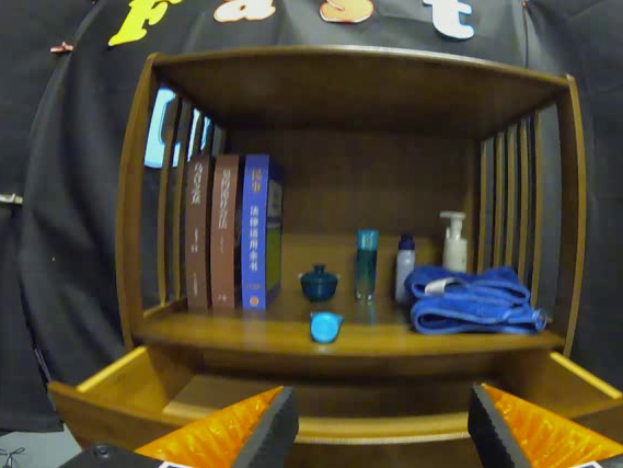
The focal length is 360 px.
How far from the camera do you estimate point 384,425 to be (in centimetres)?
36.0

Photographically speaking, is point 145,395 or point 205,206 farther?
point 205,206

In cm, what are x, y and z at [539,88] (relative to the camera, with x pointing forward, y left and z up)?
(34.8, -27.1, 21.8)

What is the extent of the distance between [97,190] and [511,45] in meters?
1.53

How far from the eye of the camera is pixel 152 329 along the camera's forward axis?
40.0cm

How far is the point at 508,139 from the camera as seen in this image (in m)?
0.53

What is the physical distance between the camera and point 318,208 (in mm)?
700

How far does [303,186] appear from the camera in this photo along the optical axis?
2.300 feet

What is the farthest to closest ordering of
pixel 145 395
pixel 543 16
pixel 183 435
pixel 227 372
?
1. pixel 543 16
2. pixel 227 372
3. pixel 145 395
4. pixel 183 435

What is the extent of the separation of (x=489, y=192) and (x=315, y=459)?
2.066 feet

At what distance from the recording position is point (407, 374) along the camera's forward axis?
0.48 meters

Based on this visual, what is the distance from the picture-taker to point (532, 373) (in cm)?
35.7

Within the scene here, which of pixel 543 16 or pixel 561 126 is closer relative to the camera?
pixel 561 126

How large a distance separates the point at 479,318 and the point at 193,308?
412mm

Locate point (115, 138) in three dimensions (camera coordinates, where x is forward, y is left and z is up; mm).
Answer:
(1056, 687, 369)

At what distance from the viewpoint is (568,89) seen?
33.1 centimetres

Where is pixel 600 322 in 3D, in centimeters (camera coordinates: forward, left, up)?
(71.3, -77.1, -27.7)

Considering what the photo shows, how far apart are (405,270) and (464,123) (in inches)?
12.28

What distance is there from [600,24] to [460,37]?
49.2 centimetres

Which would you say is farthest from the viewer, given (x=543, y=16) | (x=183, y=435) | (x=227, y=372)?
(x=543, y=16)

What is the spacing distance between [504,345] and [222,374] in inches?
15.49

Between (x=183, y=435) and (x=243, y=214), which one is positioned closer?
(x=183, y=435)

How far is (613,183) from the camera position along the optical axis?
0.69 metres
